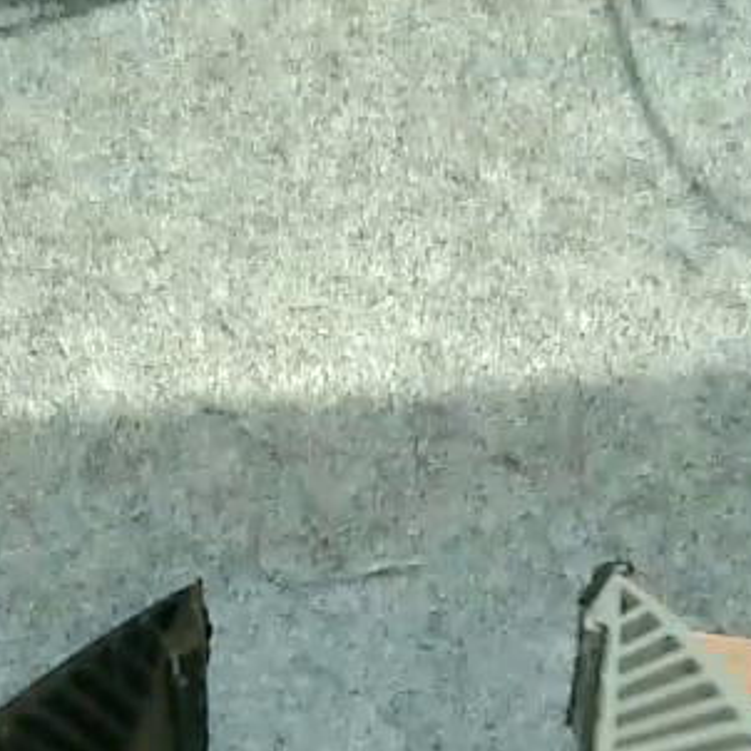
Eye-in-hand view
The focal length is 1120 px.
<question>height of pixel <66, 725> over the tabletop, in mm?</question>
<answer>About 102 millimetres.</answer>
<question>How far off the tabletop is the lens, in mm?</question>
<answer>About 209 millimetres.</answer>
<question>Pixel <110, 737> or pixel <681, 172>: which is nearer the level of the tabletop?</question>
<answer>Pixel <681, 172>.</answer>
